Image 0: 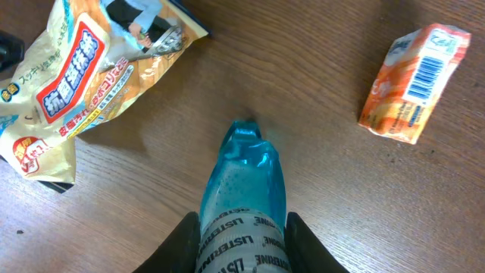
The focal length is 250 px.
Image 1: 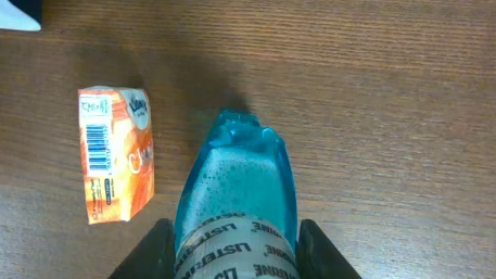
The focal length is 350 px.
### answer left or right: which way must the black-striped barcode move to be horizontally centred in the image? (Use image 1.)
right

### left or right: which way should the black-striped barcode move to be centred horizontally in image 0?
left

